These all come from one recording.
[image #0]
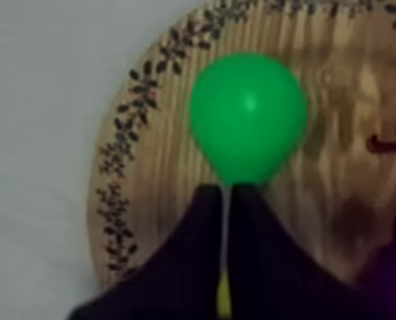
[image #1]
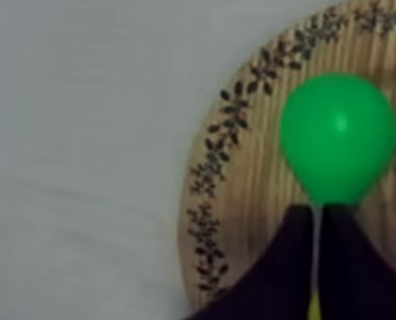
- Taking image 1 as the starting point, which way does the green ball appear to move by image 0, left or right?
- left
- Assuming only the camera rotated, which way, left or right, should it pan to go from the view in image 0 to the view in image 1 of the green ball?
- left
